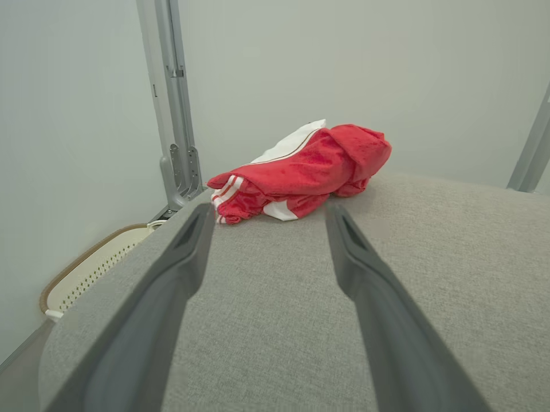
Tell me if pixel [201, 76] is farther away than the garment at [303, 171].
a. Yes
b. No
a
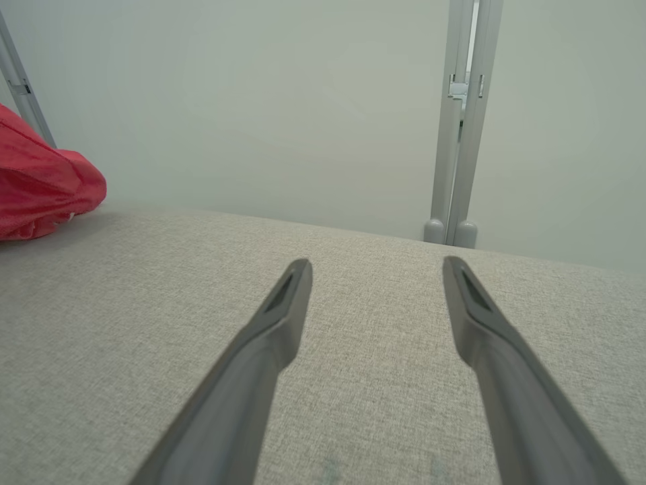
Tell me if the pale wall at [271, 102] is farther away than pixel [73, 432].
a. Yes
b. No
a
